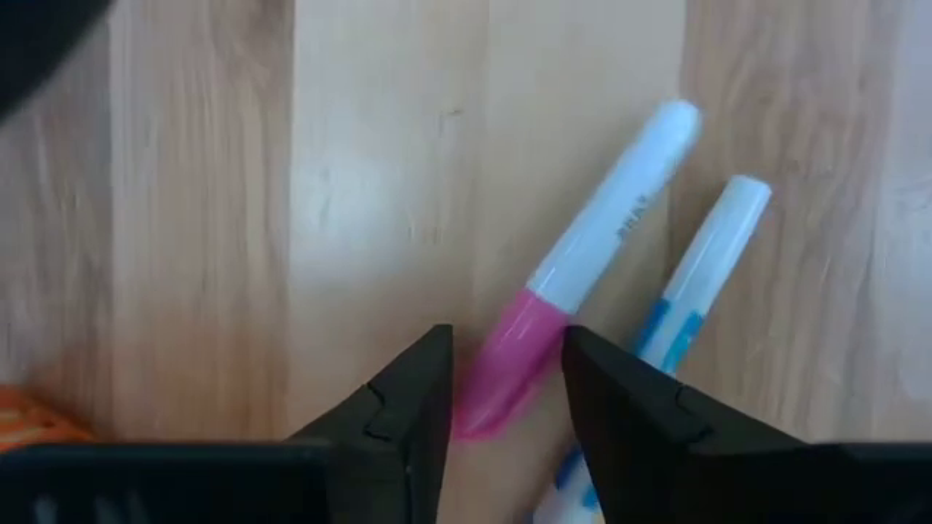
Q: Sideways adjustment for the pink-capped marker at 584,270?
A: 1.4 cm right.
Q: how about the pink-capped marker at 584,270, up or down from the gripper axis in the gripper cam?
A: Up.
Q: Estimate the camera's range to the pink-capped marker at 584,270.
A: 10.0 cm.
